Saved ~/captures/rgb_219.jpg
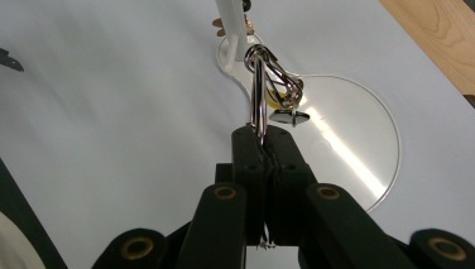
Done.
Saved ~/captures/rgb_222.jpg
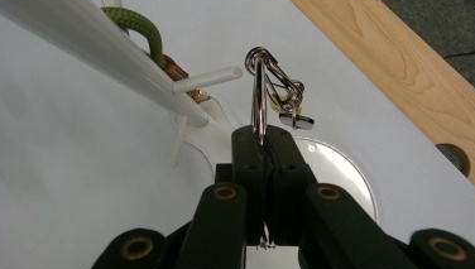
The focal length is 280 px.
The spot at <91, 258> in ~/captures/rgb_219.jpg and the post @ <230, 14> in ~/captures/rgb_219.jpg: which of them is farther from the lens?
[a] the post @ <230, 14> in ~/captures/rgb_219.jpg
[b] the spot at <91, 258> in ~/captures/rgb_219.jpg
[b] the spot at <91, 258> in ~/captures/rgb_219.jpg
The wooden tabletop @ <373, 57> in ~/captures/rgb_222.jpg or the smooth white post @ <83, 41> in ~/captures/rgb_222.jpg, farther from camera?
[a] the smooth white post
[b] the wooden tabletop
[b] the wooden tabletop
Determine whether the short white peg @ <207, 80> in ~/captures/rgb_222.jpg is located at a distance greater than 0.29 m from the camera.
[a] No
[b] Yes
[a] No
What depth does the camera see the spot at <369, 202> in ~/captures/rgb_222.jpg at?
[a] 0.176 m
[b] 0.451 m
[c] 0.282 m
[c] 0.282 m
